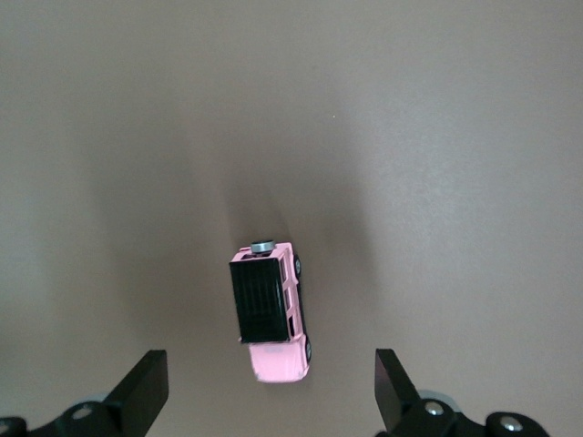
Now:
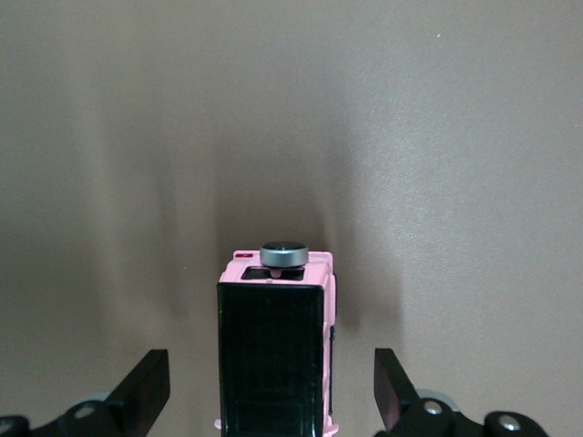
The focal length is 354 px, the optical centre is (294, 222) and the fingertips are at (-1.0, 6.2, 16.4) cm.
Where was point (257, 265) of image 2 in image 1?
[249, 253]
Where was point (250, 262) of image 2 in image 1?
[246, 252]
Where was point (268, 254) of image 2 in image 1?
[254, 246]
